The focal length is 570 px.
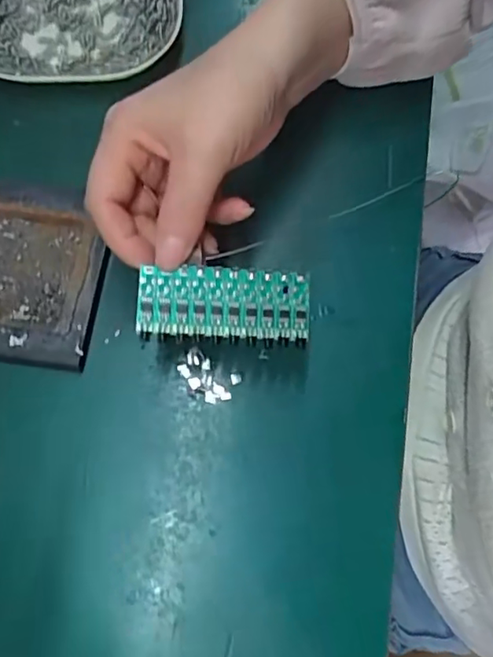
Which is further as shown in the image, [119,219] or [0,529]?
[0,529]

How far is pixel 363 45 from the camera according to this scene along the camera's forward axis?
11.73 inches

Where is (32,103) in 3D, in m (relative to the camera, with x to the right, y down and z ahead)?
(-0.131, -0.138, 0.342)

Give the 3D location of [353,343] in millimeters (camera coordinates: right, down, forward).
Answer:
(59, 8, 315)

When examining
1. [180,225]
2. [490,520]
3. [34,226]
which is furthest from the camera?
[34,226]

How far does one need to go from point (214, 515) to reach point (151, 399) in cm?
6.7

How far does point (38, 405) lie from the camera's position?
1.086 feet

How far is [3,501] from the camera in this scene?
33.7 cm

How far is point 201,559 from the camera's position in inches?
11.53

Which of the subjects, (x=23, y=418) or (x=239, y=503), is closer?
(x=239, y=503)

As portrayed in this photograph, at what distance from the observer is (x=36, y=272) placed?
1.058 feet

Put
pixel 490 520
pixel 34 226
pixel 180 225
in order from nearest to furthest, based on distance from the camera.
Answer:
pixel 180 225 < pixel 490 520 < pixel 34 226

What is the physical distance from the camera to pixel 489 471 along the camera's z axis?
0.304 meters

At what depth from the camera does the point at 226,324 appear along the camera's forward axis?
0.882 feet

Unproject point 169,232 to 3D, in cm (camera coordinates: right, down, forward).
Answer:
(-3.5, -4.4, 25.7)

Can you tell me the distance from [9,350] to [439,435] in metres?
0.281

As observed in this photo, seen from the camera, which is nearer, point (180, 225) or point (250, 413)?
point (180, 225)

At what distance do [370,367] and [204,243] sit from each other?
113 mm

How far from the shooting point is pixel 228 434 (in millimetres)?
308

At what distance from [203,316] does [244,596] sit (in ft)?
0.450

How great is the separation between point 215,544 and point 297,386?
3.47 inches

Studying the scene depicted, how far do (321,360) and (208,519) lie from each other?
0.099 m

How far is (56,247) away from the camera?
1.068 ft
